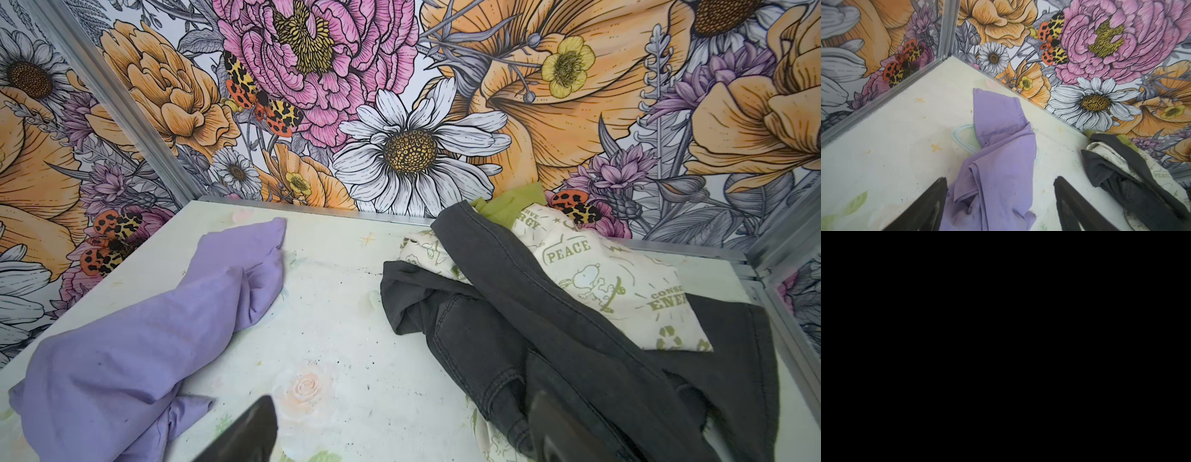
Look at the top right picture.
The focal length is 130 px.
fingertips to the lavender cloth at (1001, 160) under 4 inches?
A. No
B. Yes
A
